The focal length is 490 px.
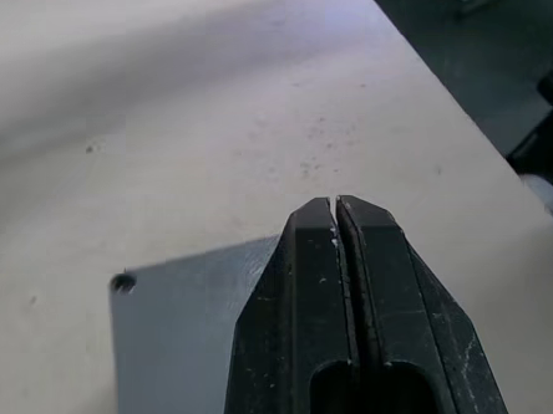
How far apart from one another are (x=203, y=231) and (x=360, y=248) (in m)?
0.174

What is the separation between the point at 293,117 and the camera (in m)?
0.282

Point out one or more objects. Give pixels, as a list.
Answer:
- flat grey lid [167,342]

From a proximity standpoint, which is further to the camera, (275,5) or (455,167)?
(275,5)

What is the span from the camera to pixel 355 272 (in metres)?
0.071

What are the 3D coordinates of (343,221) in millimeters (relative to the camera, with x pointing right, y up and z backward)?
(11, -2, -82)

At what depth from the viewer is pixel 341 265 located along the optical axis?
0.073 meters

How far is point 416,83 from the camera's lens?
295 mm

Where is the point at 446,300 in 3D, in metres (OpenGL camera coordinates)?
(0.024, -0.013, -0.068)

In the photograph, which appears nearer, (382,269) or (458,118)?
(382,269)

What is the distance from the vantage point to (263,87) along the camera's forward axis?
0.296m

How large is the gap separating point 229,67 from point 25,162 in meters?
0.131

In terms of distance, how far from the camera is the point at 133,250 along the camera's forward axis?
23.4 centimetres

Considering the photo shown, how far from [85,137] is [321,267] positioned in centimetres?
23.9

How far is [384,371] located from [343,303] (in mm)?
10

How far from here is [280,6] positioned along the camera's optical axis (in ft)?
1.123

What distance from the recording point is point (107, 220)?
244 mm
